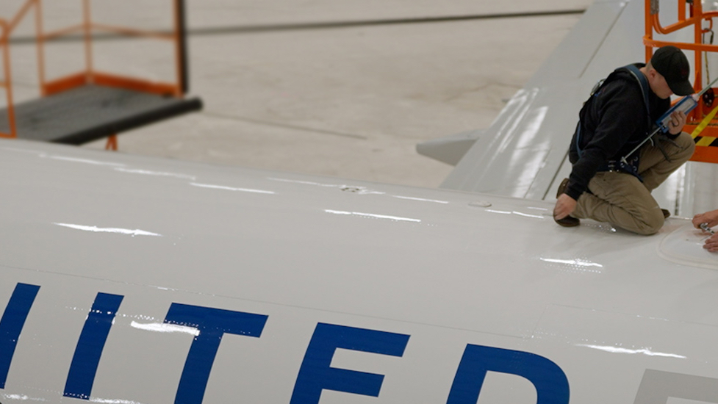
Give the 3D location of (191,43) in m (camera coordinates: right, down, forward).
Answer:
(-3.33, -3.15, 27.60)

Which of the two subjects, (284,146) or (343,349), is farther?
(284,146)

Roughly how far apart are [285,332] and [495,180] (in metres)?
5.59

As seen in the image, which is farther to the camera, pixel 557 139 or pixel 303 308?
pixel 557 139

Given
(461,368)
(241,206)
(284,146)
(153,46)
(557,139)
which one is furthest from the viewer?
(153,46)

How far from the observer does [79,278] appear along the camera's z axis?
8125 millimetres

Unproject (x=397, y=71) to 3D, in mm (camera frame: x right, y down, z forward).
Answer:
(721, -2431, 25556)

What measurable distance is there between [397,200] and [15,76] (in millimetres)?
18722

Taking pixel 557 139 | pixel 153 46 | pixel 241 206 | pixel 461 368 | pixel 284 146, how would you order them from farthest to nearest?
pixel 153 46 > pixel 284 146 > pixel 557 139 > pixel 241 206 > pixel 461 368

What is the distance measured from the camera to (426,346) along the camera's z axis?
7.35m

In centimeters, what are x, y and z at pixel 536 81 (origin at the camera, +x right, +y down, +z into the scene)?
(197, -135, 1514)

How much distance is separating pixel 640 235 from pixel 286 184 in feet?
7.70

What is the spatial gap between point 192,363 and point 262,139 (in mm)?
14668

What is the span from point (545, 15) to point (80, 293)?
21.4 meters

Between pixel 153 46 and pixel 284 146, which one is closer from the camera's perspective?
pixel 284 146

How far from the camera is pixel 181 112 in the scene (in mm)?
18298

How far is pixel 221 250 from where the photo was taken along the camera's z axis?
319 inches

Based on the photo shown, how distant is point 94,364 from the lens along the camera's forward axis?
7752 mm

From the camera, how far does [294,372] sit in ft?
24.3

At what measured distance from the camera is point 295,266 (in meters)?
7.93

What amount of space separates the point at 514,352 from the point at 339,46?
20297 millimetres

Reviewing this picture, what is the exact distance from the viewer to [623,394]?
272 inches

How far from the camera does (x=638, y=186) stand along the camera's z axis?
8.05 meters
